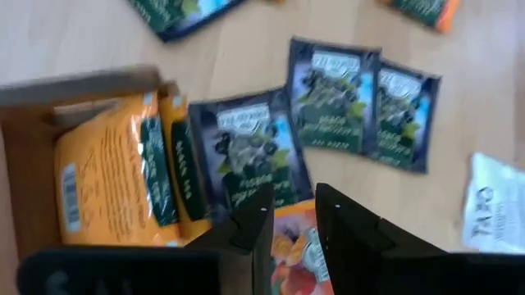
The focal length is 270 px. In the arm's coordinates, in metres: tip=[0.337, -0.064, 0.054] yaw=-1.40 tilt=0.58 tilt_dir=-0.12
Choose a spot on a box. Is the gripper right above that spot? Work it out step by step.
Box: pixel (34, 156)
Going straight down, the gripper lands at: (264, 200)
Offset right in the picture: about -0.110 m
Offset up in the picture: about 0.018 m
Picture right, in the arm's axes = (cos(yaw), sin(yaw)) = (cos(-1.40), sin(-1.40)) = (0.170, -0.985)
Picture up, in the arm's axes = (-sin(yaw), cos(yaw)) = (0.985, 0.170)
Move = offset right * picture right + offset up * picture up = -0.110 * (0.170, -0.985) + 0.018 * (0.985, 0.170) = (-0.001, 0.111) m
New position = tip + move = (0.337, -0.064) + (-0.001, 0.111) = (0.336, 0.047) m
Distance to move = sqrt((-0.001)^2 + 0.111^2) = 0.111 m
Lined up (within 0.02 m)? 0.111 >= 0.02, so no
